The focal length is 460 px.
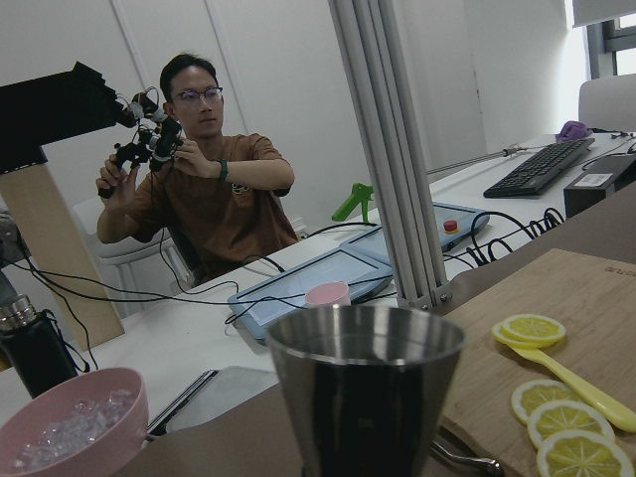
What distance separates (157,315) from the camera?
3.525 ft

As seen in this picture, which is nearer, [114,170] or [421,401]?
[421,401]

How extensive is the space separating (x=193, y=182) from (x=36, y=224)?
63.1cm

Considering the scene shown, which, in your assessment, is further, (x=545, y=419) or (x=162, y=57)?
(x=162, y=57)

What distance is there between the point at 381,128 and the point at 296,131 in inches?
86.73

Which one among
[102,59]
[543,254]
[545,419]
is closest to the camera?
[545,419]

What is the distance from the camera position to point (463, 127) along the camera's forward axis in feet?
8.147

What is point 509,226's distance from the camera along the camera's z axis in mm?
1021

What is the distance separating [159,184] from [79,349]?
2.236ft

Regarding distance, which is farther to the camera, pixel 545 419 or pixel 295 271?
pixel 295 271

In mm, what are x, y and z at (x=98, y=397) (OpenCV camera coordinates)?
(-321, 228, 674)

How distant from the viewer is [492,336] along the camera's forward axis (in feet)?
1.587

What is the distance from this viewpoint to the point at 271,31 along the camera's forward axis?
8.135 ft

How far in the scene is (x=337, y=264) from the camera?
1.000 metres

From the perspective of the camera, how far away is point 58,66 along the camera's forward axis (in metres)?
2.012

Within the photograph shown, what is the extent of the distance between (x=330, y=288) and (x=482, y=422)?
43.1 cm

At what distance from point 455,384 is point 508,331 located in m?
0.080

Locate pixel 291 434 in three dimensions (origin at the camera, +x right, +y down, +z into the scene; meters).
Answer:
(-0.026, 0.188, 0.449)

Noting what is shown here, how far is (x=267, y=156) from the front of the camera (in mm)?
1470

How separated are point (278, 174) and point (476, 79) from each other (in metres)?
1.405

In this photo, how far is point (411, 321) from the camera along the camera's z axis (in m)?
0.120

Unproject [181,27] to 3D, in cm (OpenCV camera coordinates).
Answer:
(-66.6, -103.9, 224.1)

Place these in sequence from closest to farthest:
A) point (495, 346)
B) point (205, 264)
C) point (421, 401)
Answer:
point (421, 401) < point (495, 346) < point (205, 264)
